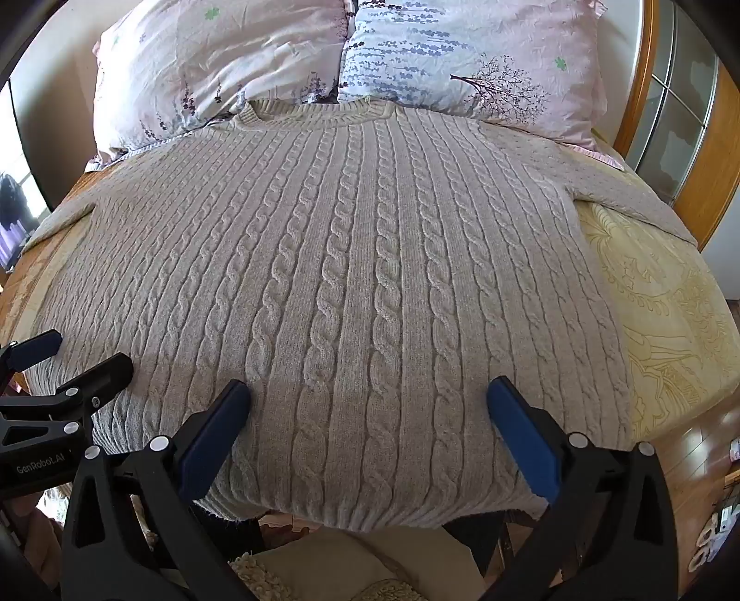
- which one closer to camera, point <494, 433> or point <426, 239>?
[A] point <426, 239> [B] point <494, 433>
- B
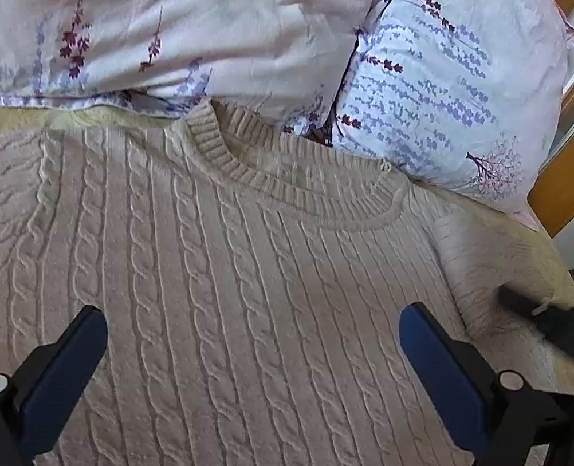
- which one closer to camera, point <398, 168> or point <283, 382>?
[A] point <283, 382> [B] point <398, 168>
- A
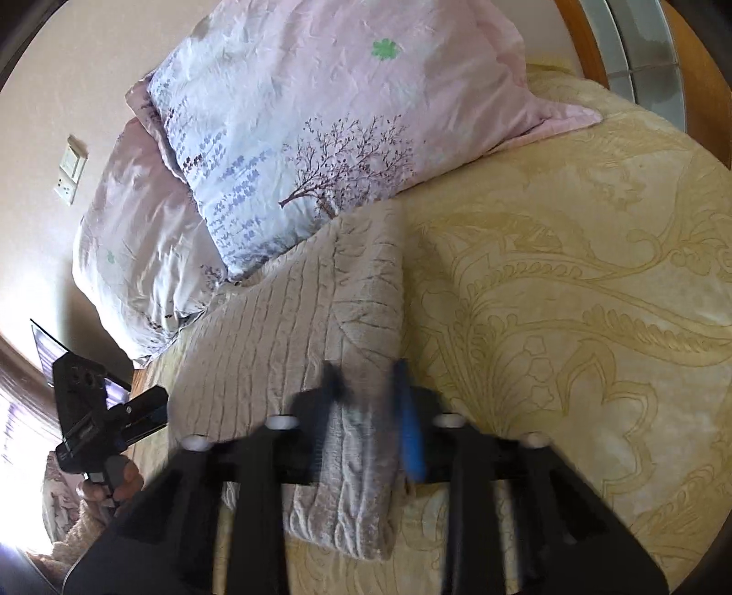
- which one closer to camera, point <524, 372> or point <422, 279>?
[A] point <524, 372> [B] point <422, 279>
- A
